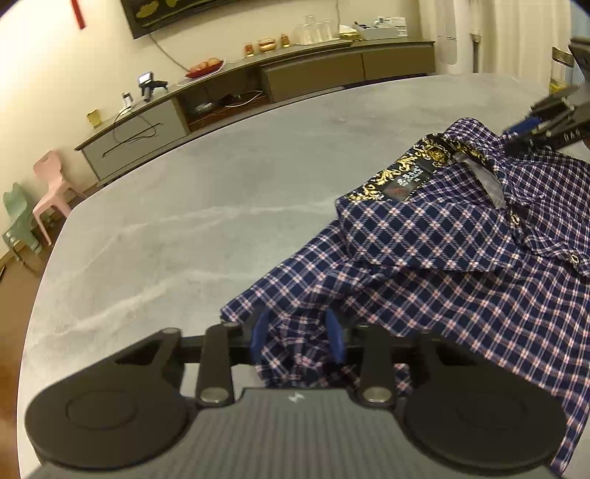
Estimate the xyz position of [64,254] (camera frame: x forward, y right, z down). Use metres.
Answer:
(0.344, -0.401, 0.005)

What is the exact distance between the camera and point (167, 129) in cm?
128.7

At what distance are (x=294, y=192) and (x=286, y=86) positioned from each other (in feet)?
4.393

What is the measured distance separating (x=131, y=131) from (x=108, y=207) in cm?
115.3

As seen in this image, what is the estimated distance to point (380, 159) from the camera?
1.018 ft

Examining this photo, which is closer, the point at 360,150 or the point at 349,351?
the point at 349,351

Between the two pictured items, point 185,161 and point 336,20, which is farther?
point 336,20

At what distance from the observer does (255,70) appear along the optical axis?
1349mm

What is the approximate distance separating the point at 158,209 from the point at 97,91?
169.8 centimetres

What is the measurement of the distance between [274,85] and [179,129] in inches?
22.61

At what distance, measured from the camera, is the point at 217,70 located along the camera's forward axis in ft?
4.225

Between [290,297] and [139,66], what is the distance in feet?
6.068

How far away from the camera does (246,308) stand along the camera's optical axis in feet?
0.621

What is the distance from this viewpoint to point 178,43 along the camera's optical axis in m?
1.208

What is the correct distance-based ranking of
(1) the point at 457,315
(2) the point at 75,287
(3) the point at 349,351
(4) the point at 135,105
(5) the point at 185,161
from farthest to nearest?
(4) the point at 135,105
(5) the point at 185,161
(2) the point at 75,287
(1) the point at 457,315
(3) the point at 349,351

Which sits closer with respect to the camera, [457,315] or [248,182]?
[457,315]

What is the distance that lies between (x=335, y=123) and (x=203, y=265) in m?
0.297

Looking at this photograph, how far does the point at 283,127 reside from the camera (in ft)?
1.395

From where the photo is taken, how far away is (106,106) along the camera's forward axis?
1290 millimetres

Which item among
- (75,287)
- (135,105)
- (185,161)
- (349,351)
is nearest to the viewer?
(349,351)

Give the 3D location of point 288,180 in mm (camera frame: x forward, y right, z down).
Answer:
(317, -12, -84)

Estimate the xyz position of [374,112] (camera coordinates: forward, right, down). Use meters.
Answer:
(0.408, 0.126, -0.233)

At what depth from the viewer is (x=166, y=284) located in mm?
249
